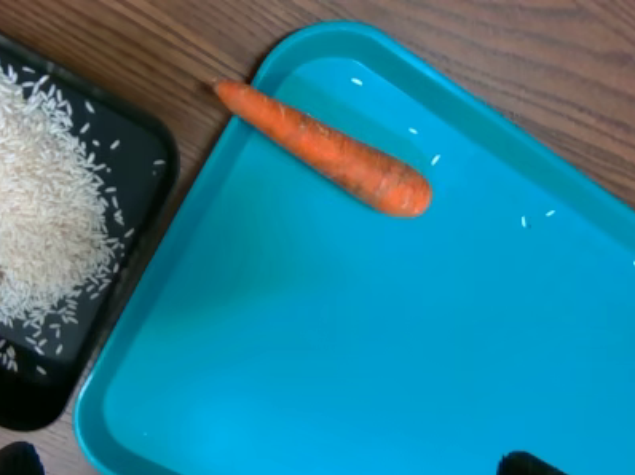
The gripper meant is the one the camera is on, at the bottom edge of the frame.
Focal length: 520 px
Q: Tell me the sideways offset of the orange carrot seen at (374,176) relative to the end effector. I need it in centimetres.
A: 5.4 right
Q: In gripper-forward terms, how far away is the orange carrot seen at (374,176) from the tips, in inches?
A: 7.8
